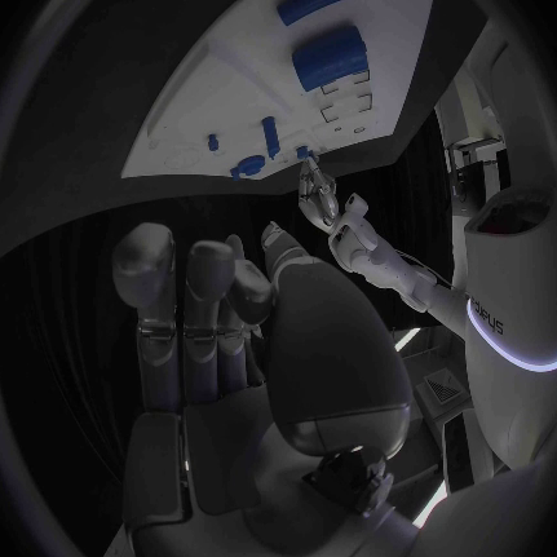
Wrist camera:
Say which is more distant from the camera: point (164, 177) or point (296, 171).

point (296, 171)

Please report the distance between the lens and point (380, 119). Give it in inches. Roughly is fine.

9 inches

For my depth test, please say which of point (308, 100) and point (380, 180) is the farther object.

point (380, 180)

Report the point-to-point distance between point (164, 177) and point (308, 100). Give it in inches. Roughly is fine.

11 inches

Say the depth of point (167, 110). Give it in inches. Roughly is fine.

4 inches

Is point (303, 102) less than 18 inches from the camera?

yes

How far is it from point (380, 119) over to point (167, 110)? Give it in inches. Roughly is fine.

13 inches

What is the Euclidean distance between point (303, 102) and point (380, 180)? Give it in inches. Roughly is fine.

53 inches

